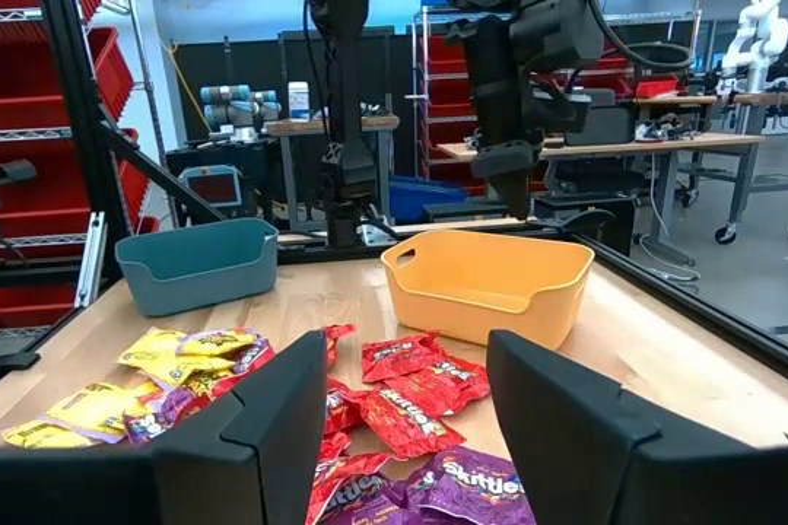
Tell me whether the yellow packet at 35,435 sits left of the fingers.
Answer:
Yes.
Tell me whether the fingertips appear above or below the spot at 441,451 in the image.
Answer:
The fingertips appear above the spot at 441,451 in the image.
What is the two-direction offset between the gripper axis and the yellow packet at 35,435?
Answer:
Shift 261mm left and 190mm down.
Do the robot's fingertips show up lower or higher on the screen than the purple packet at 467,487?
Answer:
The robot's fingertips are higher in the image.
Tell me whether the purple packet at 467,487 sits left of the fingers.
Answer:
No.
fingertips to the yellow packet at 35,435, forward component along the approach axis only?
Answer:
Still 191mm.
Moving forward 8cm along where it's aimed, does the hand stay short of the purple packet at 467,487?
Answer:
Yes.
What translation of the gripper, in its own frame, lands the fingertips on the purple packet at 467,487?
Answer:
It's 51mm right, 171mm down and 125mm forward.
